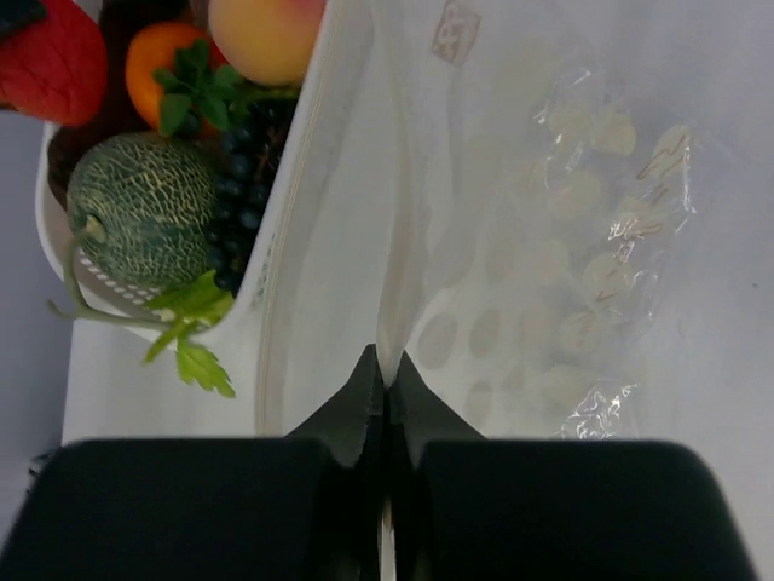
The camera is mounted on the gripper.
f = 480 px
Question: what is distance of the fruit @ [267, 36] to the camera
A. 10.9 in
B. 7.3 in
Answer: A. 10.9 in

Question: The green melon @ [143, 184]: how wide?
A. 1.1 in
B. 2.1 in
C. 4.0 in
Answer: C. 4.0 in

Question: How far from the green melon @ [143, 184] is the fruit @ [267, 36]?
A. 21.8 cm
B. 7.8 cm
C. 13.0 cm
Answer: C. 13.0 cm

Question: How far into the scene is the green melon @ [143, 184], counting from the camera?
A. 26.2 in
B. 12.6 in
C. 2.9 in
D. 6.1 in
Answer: B. 12.6 in

